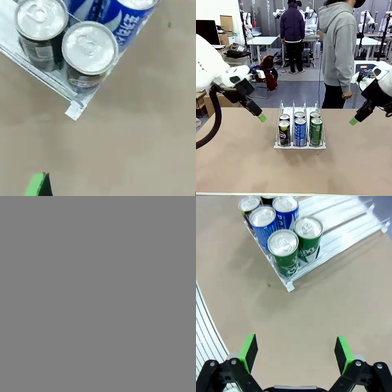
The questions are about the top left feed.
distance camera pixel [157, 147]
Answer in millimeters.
379 mm, roughly.
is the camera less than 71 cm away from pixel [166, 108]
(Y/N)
Y
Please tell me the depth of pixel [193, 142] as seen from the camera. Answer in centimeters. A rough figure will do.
Close to 39 cm.
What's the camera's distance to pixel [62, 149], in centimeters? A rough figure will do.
About 36 cm from the camera.
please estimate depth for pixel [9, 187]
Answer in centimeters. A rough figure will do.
34 cm from the camera.
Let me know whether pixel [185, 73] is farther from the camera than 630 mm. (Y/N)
N
